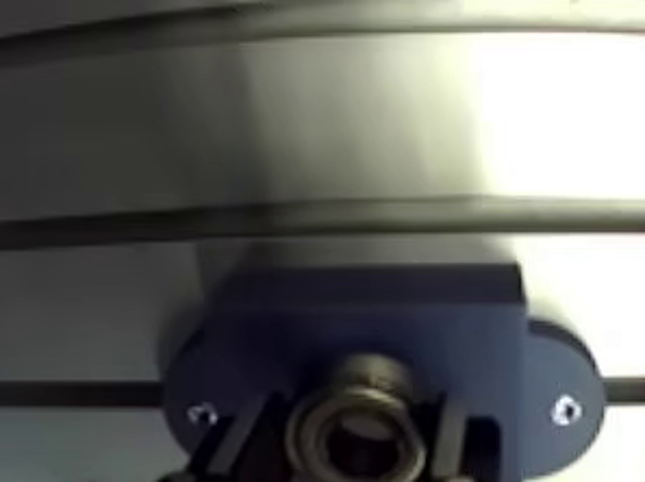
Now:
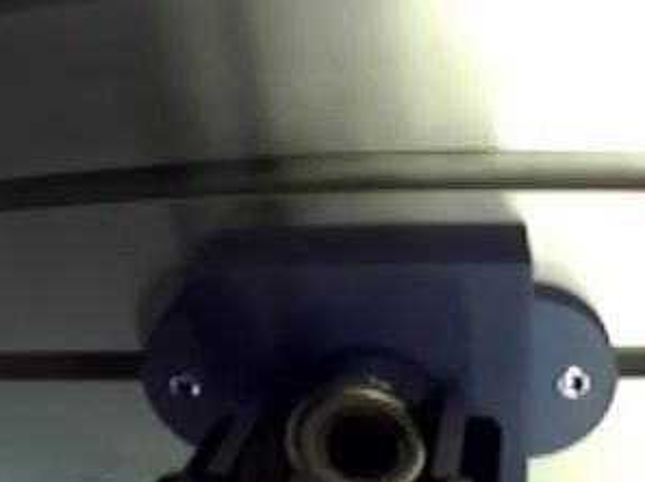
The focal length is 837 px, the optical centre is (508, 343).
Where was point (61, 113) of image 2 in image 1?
[86, 159]
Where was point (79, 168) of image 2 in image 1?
[102, 210]
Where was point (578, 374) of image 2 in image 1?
[570, 403]
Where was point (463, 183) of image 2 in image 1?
[463, 227]
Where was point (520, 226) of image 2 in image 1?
[515, 267]
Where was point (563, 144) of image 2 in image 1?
[554, 191]
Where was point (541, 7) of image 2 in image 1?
[534, 65]
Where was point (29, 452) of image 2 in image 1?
[51, 475]
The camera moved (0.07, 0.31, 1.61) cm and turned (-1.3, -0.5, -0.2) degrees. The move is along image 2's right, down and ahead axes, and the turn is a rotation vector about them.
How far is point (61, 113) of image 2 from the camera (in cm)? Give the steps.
Same point in image 1: (86, 159)
Lens distortion: too large to triangulate
Estimated depth ≈ 17.2 cm
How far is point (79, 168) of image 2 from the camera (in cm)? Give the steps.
Same point in image 1: (102, 210)
Lens distortion: too large to triangulate
Estimated depth ≈ 17.8 cm
